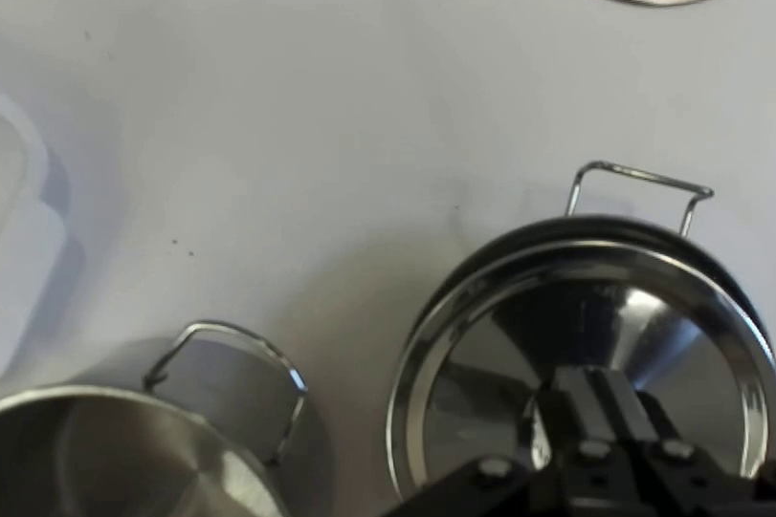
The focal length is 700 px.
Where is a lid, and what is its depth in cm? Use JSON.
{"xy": [590, 290], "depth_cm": 17.8}
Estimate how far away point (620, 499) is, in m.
0.109
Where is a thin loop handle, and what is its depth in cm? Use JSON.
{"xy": [701, 193], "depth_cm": 21.0}
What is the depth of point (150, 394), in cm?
15.4
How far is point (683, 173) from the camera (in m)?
0.210
